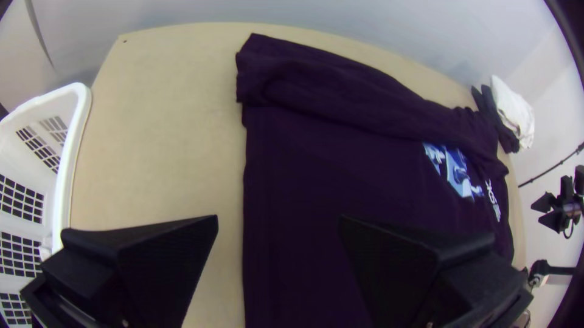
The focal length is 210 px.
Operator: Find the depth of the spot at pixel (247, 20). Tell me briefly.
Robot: 39 centimetres or so.
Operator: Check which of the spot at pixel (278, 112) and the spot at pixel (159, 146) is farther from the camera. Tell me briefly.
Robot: The spot at pixel (278, 112) sits farther back.
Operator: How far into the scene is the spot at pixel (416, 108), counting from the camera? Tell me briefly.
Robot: Looks like 25 centimetres.
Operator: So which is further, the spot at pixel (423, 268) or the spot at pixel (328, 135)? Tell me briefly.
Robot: the spot at pixel (328, 135)
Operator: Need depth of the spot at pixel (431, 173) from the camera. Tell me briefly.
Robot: Around 24 centimetres.
